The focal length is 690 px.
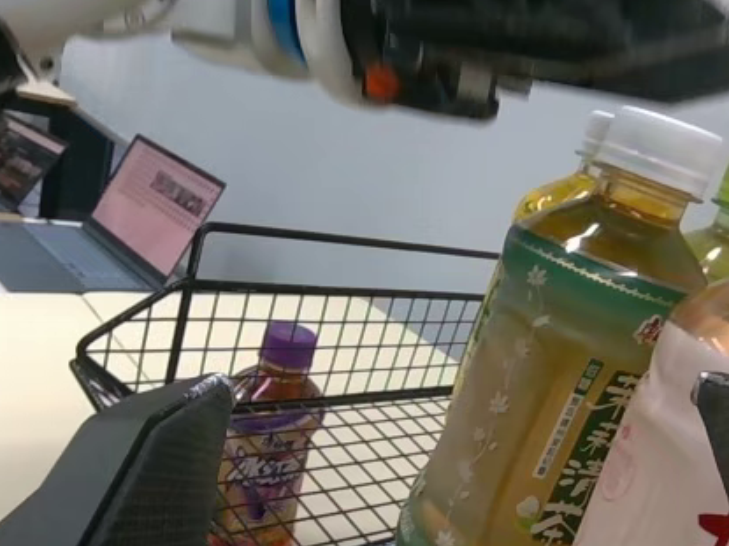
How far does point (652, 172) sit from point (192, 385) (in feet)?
0.42

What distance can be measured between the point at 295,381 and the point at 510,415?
0.21 meters

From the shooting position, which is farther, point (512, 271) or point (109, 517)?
point (512, 271)

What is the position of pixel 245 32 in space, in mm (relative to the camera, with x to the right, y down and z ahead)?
(-39, -79, 239)

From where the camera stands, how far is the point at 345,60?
0.21 m

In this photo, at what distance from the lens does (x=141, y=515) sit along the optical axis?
6.9cm

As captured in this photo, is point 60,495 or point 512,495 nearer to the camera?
point 60,495

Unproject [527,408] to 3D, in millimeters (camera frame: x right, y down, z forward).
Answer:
(43, 36, 178)

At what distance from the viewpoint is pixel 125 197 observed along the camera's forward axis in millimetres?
1283

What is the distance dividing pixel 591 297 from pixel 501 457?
52 millimetres

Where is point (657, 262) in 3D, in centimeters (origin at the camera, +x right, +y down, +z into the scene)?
(7.4, -0.3, 16.8)

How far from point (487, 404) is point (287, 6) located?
0.14 m

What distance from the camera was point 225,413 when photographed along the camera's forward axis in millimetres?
100

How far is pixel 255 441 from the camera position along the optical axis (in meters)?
0.37

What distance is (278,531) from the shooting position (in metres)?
0.39

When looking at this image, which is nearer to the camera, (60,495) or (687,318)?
(60,495)

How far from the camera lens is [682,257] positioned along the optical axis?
0.572ft

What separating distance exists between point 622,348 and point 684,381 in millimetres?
31

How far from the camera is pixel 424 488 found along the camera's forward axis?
21.1cm

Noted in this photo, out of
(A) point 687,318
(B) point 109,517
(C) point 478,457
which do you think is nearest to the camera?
(B) point 109,517

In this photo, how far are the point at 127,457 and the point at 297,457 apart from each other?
1.060ft

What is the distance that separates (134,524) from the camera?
6.7 centimetres

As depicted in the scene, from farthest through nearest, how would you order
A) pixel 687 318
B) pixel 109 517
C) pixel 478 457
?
pixel 478 457 → pixel 687 318 → pixel 109 517
